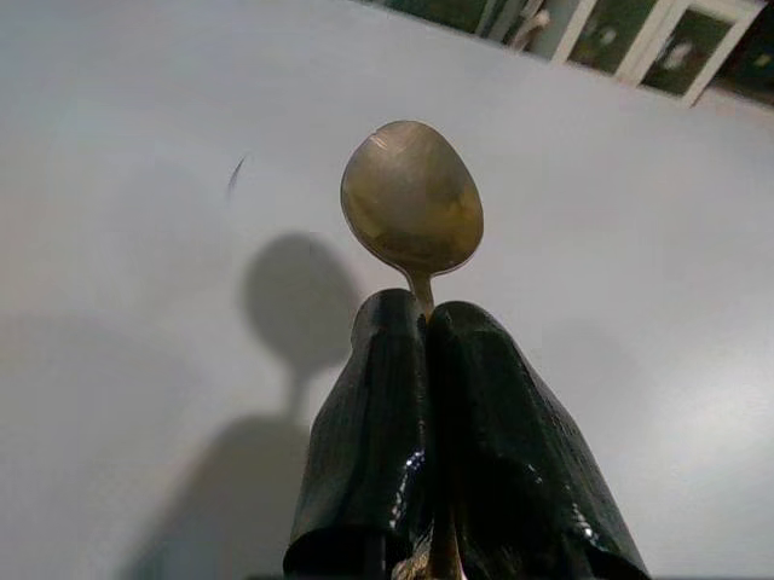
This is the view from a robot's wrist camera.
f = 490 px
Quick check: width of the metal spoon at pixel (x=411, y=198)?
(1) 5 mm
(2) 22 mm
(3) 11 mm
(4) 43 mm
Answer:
(4)
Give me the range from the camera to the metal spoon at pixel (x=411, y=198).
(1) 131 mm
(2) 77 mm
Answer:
(1)
